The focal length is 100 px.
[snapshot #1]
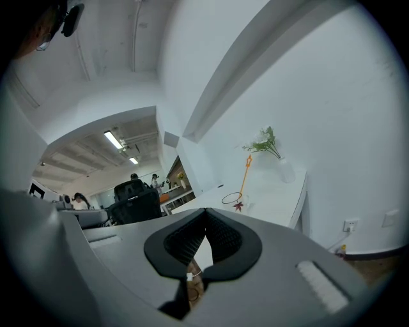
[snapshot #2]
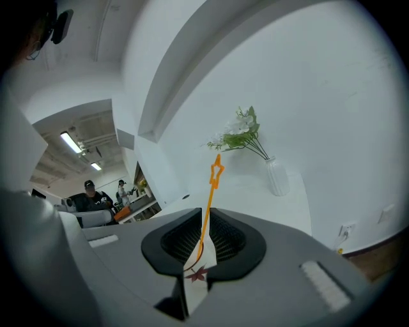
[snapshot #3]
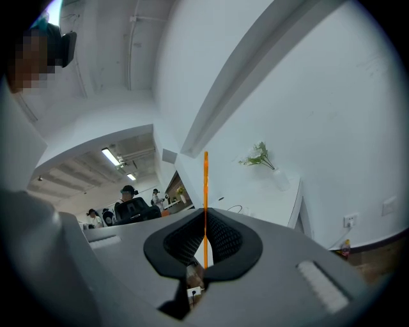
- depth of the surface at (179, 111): 918 millimetres.
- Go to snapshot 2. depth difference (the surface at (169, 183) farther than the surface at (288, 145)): 657 millimetres.
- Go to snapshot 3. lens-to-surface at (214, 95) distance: 586 millimetres.
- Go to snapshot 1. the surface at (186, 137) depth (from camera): 1241 millimetres.
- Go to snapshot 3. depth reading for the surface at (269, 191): 508 millimetres.
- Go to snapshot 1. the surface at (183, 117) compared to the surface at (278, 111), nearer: The surface at (278, 111).
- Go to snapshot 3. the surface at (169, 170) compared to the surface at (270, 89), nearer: The surface at (270, 89).
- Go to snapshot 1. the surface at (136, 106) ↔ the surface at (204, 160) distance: 1288 millimetres.
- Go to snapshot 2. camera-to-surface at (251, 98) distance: 303 millimetres.
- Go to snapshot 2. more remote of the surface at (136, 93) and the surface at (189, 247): The surface at (136, 93).
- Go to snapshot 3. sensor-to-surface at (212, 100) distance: 630 millimetres.
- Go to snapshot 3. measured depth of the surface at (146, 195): 5341 millimetres.
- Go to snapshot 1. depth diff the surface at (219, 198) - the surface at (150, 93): -629 millimetres.
